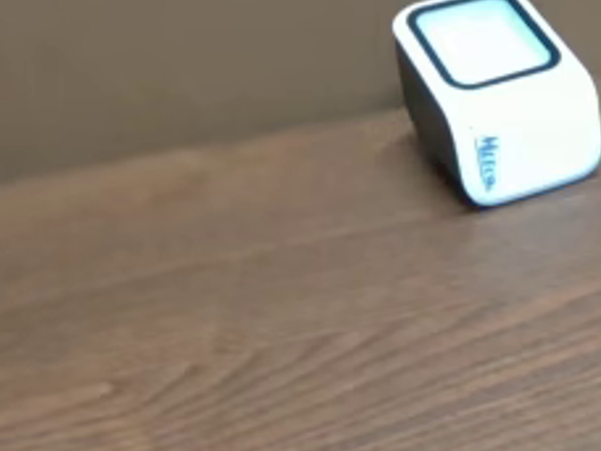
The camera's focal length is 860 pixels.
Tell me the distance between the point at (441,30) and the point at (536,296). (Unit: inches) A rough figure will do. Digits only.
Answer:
7
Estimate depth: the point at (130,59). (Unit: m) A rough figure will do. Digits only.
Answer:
0.63
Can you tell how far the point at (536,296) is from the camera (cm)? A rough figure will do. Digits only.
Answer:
40
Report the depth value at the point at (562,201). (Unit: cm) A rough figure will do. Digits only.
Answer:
47
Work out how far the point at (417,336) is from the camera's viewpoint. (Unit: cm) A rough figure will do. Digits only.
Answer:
39
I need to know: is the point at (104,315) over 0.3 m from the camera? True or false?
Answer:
true
